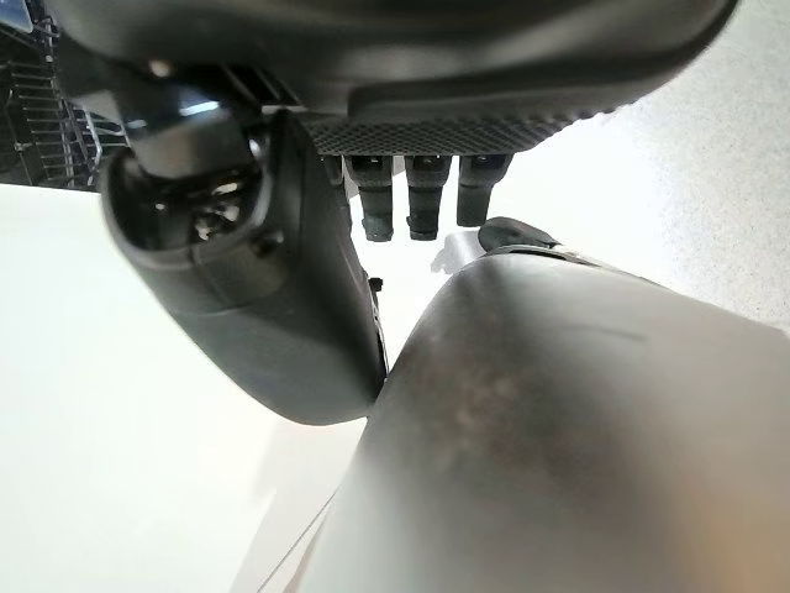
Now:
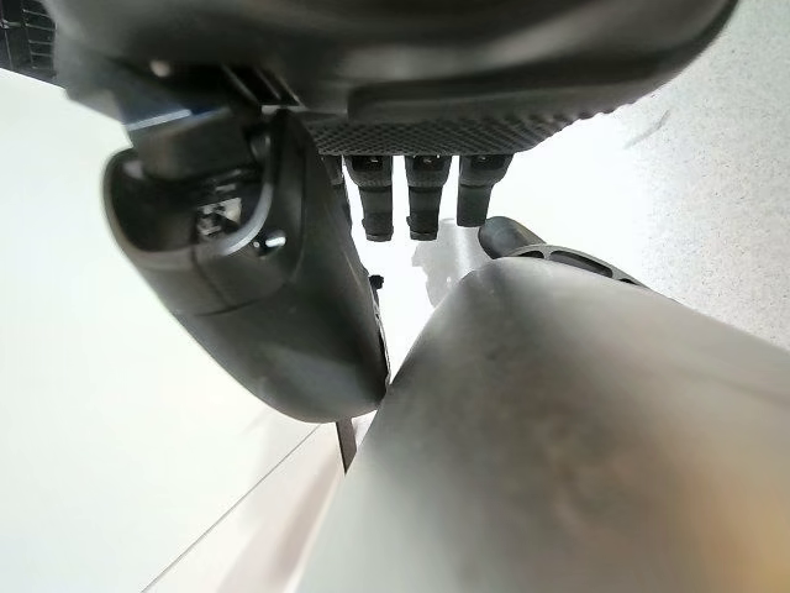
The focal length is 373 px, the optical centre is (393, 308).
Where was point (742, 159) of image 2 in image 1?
[721, 110]
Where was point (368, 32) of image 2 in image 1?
on the gripper
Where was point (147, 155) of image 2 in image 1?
on the gripper
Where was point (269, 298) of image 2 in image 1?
on the gripper
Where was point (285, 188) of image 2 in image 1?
on the gripper
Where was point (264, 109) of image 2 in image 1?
on the gripper
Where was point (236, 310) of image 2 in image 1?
on the gripper
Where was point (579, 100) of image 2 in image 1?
on the gripper
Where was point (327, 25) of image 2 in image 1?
on the gripper
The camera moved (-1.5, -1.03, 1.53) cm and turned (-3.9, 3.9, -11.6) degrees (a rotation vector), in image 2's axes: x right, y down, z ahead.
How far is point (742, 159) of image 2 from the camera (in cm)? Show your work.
Match in image 1: (721, 110)
Lens distortion: small
With the camera's turn undone = (721, 110) rotated by (3.9, -3.9, 11.6) degrees = (722, 156)
Disparity in x = 722 - 742 = -20 px
Pixels from centre = 722 - 393 = 329 px
Depth = (focal length · move right - pixels from centre · move ahead) / disparity = (373 · (-1.5) - 329 · 1.53) / (-20) = (-559.5 - 503.37) / (-20) = -1062.87 / (-20) = 53.1 cm
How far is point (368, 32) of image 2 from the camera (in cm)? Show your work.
Match in image 1: it moves with the camera, so can't triangulate
Depth by eye ≈ 4.4 cm
